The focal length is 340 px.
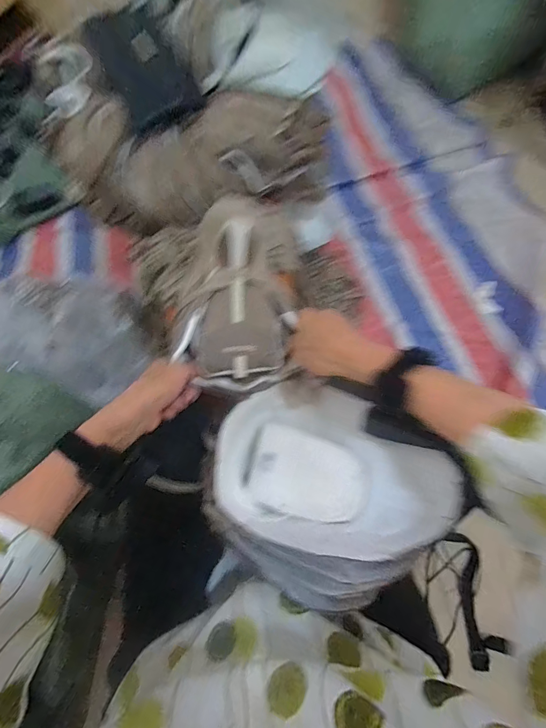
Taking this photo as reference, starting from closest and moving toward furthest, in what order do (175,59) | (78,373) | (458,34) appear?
1. (175,59)
2. (78,373)
3. (458,34)

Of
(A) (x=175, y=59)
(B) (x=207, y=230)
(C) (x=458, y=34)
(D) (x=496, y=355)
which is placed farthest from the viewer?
(C) (x=458, y=34)

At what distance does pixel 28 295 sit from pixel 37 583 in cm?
77.2

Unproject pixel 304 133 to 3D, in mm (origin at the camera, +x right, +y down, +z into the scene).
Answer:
(54, -389, 575)

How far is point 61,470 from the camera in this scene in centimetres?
29.0

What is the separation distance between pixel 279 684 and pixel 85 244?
1.102 m

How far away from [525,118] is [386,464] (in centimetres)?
128.7

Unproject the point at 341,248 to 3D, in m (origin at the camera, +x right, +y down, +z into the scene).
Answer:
(0.192, -0.322, 0.952)

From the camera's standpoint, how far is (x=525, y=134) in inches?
40.55

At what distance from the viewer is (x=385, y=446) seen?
1.108ft

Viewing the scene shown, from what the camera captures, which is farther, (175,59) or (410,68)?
(410,68)

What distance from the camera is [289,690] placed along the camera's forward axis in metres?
0.230

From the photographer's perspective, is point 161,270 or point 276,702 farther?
point 161,270

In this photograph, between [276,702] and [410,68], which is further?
[410,68]

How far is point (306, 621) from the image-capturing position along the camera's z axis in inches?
12.40

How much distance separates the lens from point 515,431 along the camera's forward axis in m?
0.225

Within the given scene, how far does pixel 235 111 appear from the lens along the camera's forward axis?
0.505 metres

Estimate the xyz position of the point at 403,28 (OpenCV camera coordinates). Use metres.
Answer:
(0.414, -1.068, 1.088)

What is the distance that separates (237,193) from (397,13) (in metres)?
1.066

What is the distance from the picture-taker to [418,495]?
0.300 metres

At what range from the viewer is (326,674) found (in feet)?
0.735

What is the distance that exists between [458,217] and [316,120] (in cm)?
60.9

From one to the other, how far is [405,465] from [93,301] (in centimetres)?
77.4
